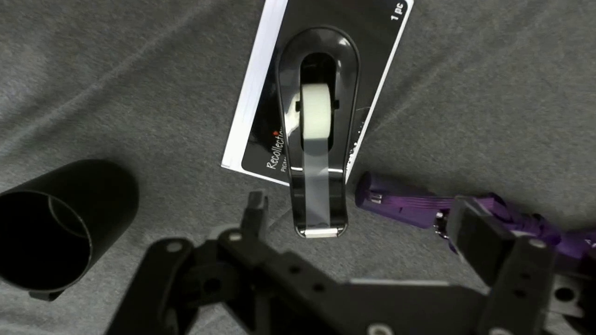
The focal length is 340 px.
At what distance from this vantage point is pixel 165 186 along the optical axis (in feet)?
1.145

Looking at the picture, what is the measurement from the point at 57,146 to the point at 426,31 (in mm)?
370

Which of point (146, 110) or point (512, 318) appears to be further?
point (146, 110)

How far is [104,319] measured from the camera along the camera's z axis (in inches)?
15.29

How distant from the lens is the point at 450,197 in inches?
13.41

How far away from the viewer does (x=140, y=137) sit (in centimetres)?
33.3

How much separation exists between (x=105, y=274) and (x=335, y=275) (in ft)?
0.833

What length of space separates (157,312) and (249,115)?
0.253 meters

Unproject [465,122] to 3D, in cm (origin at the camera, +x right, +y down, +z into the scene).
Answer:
(17.2, -4.8, 35.1)

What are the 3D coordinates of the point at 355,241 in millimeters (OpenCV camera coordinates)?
(63, 81, 380)

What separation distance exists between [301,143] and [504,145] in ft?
0.764

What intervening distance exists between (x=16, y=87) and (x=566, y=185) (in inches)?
22.31

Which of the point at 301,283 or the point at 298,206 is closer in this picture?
the point at 301,283

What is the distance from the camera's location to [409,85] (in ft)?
1.101

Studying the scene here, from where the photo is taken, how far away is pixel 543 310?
0.263 feet

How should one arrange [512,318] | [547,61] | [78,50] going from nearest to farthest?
[512,318]
[78,50]
[547,61]

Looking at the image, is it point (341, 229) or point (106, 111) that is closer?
point (341, 229)

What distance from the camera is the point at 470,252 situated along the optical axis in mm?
142

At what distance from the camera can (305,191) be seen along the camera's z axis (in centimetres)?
27.2

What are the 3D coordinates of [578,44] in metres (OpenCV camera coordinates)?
(0.274, -0.122, 0.335)

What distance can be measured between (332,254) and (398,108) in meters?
0.174

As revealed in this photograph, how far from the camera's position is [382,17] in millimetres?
303

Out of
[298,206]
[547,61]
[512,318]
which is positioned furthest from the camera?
[547,61]
